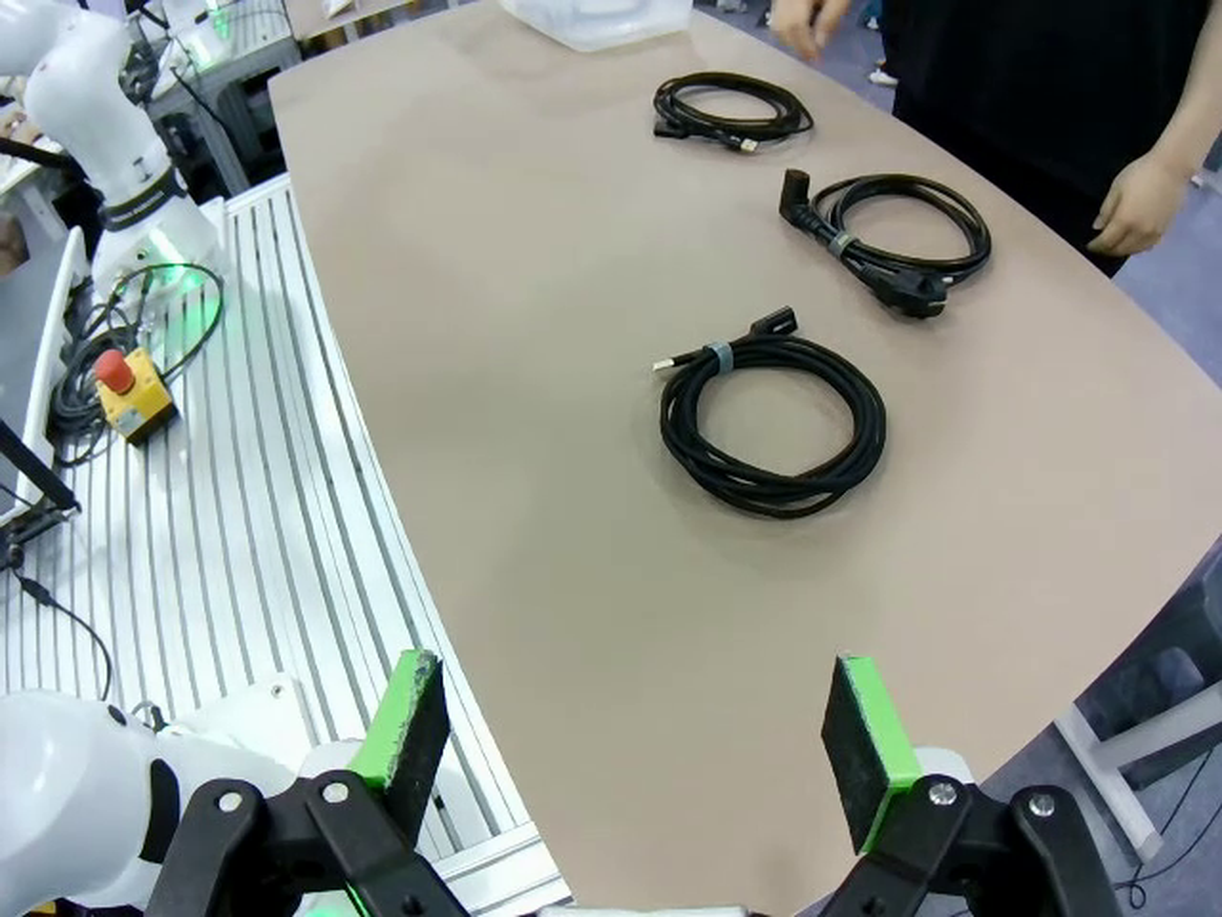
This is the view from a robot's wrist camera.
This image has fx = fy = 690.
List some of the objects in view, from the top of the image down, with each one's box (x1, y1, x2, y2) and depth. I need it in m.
coiled black cable: [653, 71, 813, 153]; 0.608 m
coiled black cable: [779, 170, 991, 319]; 0.437 m
coiled black cable: [48, 264, 225, 468]; 0.674 m
coiled black cable: [653, 308, 886, 520]; 0.437 m

